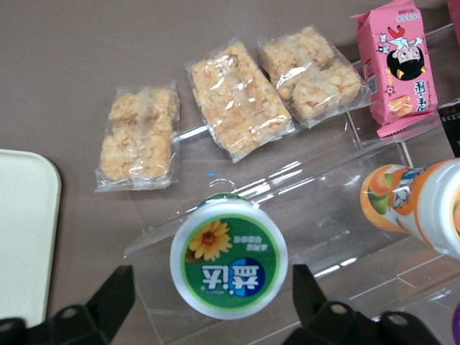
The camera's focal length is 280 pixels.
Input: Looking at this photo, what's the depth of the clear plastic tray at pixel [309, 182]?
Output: Its depth is about 29.8 centimetres.
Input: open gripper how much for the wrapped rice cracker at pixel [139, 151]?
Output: 6.4 centimetres, roughly.
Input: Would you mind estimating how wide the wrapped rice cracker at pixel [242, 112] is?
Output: Approximately 7.1 centimetres.
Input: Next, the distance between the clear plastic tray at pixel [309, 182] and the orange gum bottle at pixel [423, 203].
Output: Just about 15.5 centimetres.
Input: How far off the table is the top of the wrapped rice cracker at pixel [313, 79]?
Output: Its top is 6.1 centimetres up.
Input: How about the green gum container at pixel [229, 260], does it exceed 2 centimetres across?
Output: Yes.
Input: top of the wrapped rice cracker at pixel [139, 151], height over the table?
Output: Its top is 5.9 centimetres up.
